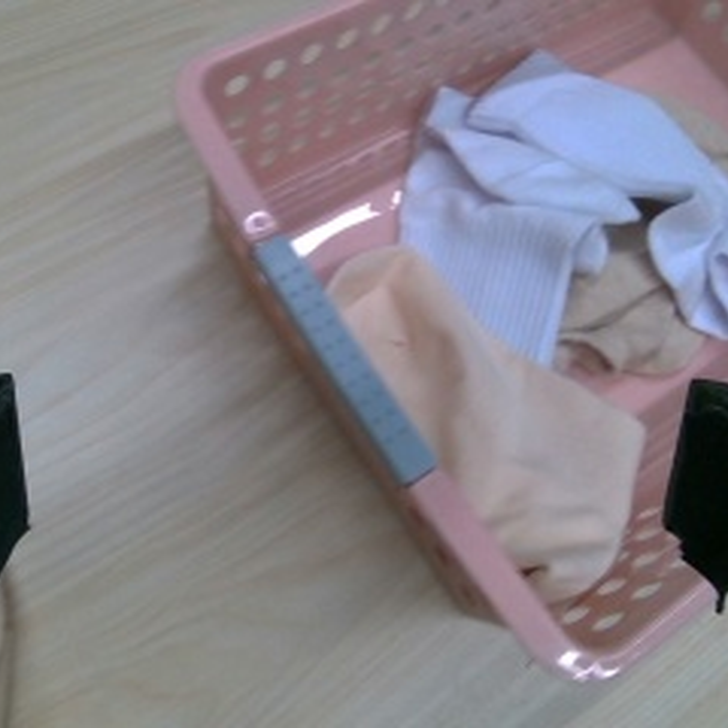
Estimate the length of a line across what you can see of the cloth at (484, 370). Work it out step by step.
True size ≈ 13.5 cm
Endpoints: (394, 249), (618, 548)
Apparent size = √((618 − 394)² + (548 − 249)²) = 374 px
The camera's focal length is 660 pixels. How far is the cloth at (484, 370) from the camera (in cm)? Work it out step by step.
Depth = focal length × true size / apparent size = 660 × 13.5 / 374 = 23.8 cm
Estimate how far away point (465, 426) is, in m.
0.227
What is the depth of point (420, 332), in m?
0.253
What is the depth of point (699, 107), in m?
0.327
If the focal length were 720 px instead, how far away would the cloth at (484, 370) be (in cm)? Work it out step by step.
Depth = focal length × true size / apparent size = 720 × 13.5 / 374 = 26.0 cm
